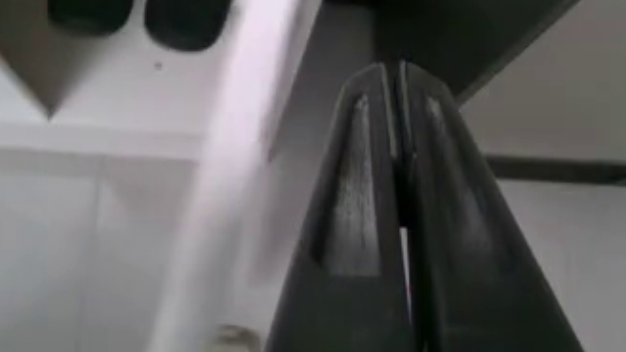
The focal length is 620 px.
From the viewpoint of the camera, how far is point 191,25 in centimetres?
59.0

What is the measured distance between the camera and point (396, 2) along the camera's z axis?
950 mm

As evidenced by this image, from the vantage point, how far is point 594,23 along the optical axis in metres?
0.477

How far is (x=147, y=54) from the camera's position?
31.48 inches

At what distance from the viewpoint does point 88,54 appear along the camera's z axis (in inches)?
31.54

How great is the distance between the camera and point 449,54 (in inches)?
27.98

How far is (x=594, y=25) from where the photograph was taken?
1.578ft

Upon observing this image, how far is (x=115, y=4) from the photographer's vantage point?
56.4 cm
